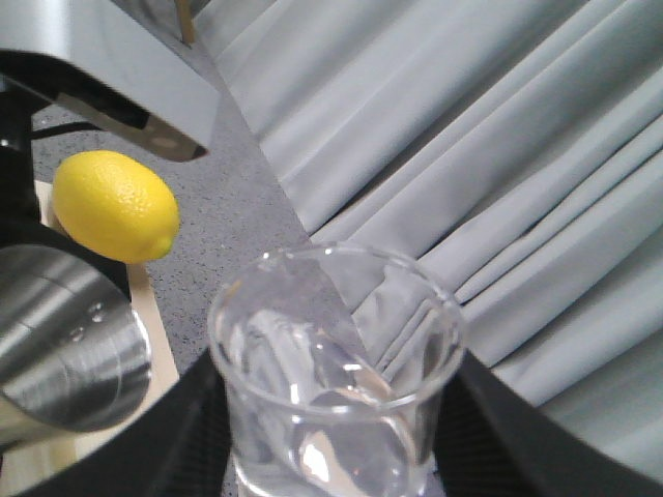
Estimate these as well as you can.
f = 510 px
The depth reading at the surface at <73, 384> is 14.5 cm.
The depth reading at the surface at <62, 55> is 12.0 cm.
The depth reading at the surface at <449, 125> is 61.6 cm.
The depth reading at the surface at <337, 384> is 13.0 cm.
